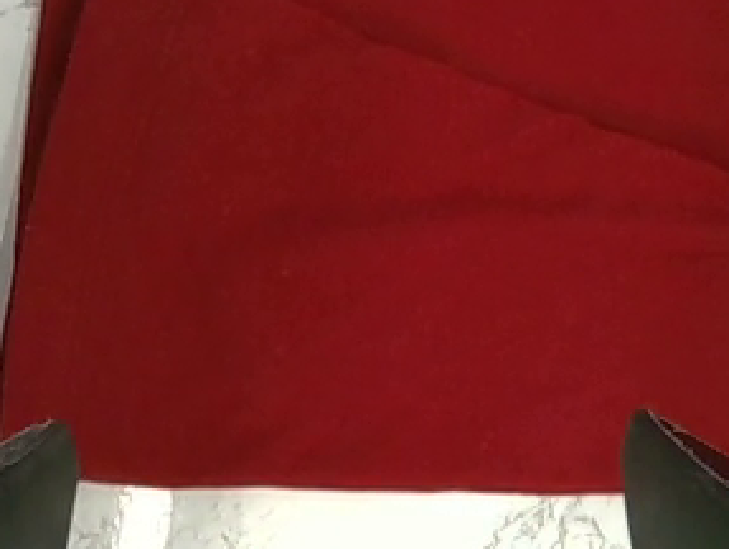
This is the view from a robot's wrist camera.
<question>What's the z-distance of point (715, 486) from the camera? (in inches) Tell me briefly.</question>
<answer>The camera is separated from point (715, 486) by 4.3 inches.</answer>
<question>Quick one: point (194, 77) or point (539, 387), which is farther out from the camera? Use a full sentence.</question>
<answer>Given point (539, 387) and point (194, 77), the farther one from the lens is point (539, 387).</answer>
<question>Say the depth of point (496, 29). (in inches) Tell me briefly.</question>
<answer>The camera's distance to point (496, 29) comes out to 12.8 inches.</answer>
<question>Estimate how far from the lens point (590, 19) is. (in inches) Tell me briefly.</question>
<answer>Measured from the camera, point (590, 19) is 13.4 inches away.</answer>
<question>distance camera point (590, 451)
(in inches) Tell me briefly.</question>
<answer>The distance from the camera to point (590, 451) is 14.3 inches.</answer>
